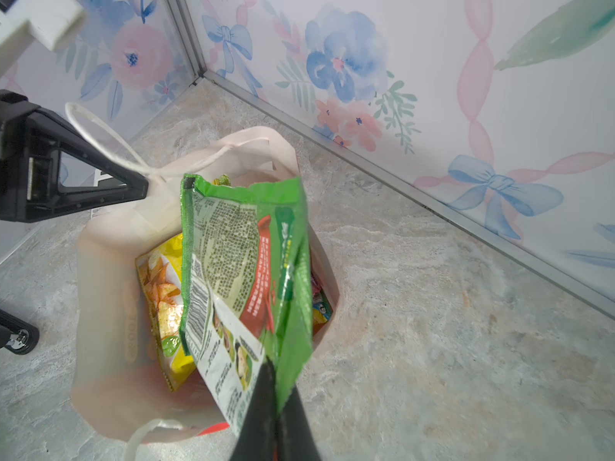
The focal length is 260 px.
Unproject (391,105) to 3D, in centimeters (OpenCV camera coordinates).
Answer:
(13.3, -19.1, 44.1)

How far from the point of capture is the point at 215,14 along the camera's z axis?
50.5 centimetres

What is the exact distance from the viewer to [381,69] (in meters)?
0.406

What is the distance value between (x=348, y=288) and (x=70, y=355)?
46.4 centimetres

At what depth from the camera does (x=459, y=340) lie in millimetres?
416

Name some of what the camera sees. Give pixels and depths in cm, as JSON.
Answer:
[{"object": "green packet", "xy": [239, 247], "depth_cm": 11.5}]

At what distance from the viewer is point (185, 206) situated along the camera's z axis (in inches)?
5.75

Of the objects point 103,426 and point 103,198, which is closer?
point 103,426

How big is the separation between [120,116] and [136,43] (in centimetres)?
15.0

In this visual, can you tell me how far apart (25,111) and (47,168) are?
0.111 ft

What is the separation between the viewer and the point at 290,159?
221 mm

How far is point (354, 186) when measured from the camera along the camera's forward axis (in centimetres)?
51.0

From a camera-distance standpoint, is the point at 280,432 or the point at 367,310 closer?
the point at 280,432

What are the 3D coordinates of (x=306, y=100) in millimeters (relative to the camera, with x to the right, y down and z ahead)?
(-7, -251, 533)

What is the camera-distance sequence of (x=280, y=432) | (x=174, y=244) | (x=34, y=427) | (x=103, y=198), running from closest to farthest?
1. (x=280, y=432)
2. (x=103, y=198)
3. (x=174, y=244)
4. (x=34, y=427)

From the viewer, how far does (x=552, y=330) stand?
0.429 meters

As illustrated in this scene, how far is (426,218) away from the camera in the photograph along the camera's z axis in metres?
0.491

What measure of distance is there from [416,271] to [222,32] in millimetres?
585
